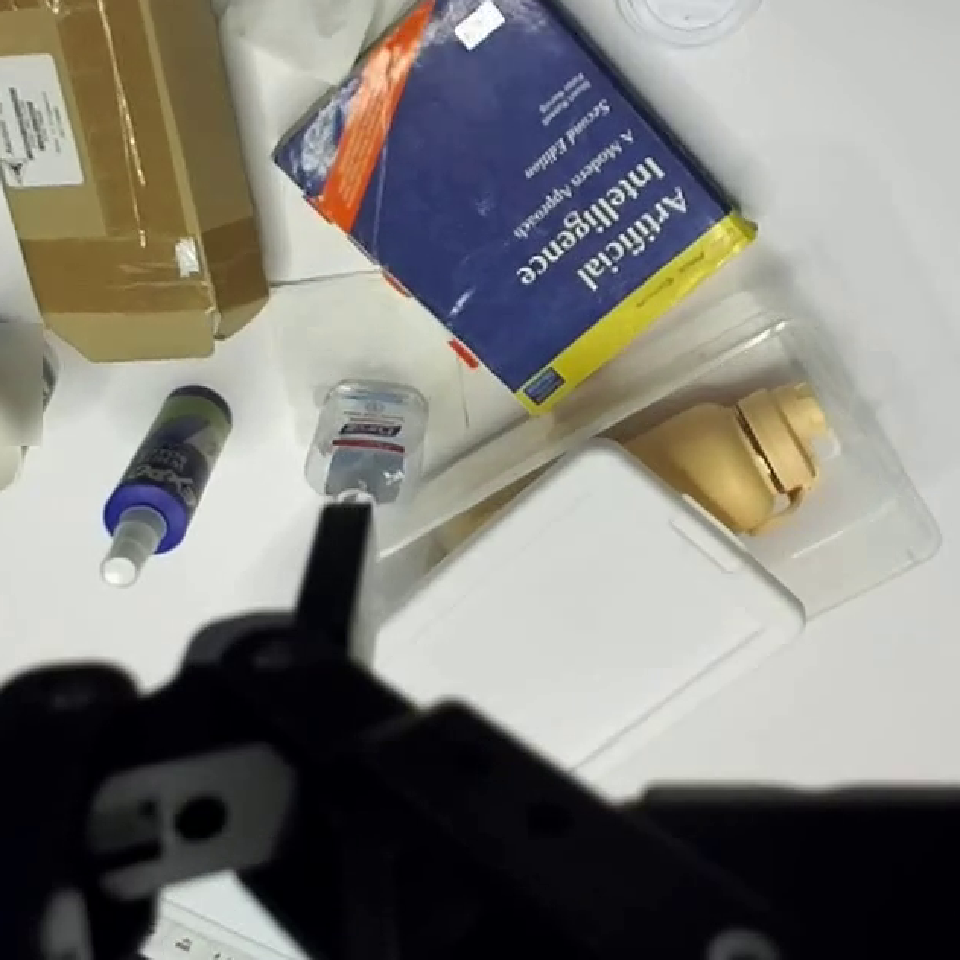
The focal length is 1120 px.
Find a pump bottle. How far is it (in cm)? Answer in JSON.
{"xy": [368, 441], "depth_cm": 72.0}
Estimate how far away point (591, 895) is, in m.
0.075
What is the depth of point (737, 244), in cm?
70.0
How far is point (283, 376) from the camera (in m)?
0.789
